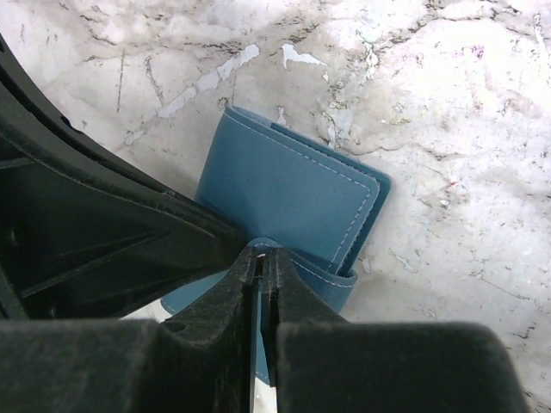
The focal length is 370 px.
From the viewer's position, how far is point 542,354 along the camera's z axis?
133 mm

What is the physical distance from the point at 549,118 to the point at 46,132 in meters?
0.158

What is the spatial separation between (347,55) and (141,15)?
10.8 centimetres

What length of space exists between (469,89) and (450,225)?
1.96 inches

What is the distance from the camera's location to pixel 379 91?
0.143 meters

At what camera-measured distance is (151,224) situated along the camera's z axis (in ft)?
0.430

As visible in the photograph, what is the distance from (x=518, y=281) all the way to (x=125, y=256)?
0.465ft

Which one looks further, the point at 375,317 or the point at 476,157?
the point at 375,317

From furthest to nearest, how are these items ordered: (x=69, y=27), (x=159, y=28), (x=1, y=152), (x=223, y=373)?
(x=69, y=27)
(x=159, y=28)
(x=1, y=152)
(x=223, y=373)

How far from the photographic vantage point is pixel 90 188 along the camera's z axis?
116 millimetres

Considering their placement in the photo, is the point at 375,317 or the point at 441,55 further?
the point at 375,317

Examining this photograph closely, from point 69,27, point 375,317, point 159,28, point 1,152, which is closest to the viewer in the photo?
point 1,152

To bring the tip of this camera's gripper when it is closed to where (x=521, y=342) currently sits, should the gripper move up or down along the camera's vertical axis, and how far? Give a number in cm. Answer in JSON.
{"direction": "down", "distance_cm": 3.1}

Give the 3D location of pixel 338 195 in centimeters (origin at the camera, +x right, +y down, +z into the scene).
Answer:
(2.4, -0.4, 13.9)

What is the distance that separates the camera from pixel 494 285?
0.136m

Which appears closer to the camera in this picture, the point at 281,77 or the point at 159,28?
the point at 281,77

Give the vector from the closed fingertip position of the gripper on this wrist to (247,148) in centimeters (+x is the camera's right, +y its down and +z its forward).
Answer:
(-0.7, -4.3, 0.4)

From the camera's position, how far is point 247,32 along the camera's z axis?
162 millimetres

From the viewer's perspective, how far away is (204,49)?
0.172 m

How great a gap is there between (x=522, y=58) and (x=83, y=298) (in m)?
0.171

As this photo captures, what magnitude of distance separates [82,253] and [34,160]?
36mm

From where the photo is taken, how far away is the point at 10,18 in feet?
0.739

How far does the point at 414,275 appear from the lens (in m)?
0.148

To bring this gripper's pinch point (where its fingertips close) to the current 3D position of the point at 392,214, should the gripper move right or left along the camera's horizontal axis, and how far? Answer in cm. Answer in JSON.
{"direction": "right", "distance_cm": 5.1}

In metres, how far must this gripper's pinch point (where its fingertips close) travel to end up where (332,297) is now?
0.032

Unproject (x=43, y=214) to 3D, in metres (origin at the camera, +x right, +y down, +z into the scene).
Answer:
(-0.071, 0.002, 0.114)

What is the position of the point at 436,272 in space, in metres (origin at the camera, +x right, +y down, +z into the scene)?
(0.063, 0.026, 0.145)
